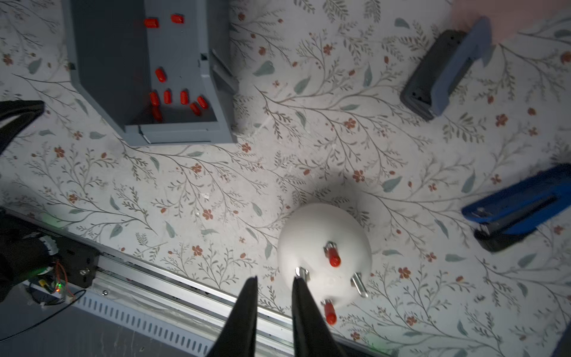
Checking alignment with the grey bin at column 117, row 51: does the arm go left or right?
Left.
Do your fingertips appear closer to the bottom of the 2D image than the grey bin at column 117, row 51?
Yes.
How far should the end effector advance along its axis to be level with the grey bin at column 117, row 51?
235 mm.
